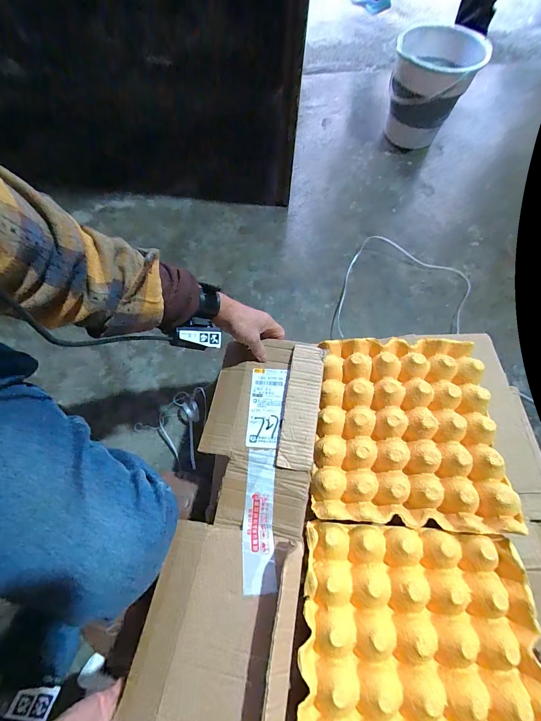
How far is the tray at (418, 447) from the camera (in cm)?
49.5
